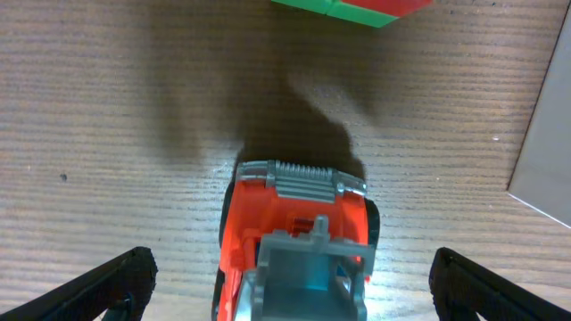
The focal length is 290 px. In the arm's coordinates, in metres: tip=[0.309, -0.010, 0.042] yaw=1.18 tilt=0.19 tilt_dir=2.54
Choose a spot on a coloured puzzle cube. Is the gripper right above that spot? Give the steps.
Coloured puzzle cube: pixel (371, 12)
Going straight down, the gripper lands at: (284, 263)
Error right in the picture ≈ 0.032 m
Error up in the picture ≈ 0.082 m
Picture right, in the arm's axes = (cos(yaw), sin(yaw)) = (cos(1.18), sin(1.18)) = (0.381, 0.925)
Picture up, in the arm's axes = (-sin(yaw), cos(yaw)) = (-0.925, 0.381)
Move = error right × picture right + error up × picture up = 0.032 × (0.381, 0.925) + 0.082 × (-0.925, 0.381) = (-0.064, 0.061) m
Target = tip + move = (0.309, -0.010) + (-0.064, 0.061) = (0.245, 0.051) m
Length of the move = √((-0.064)² + 0.061²) = 0.088 m
Lined up (within 0.02 m)? 0.088 ≥ 0.02, so no
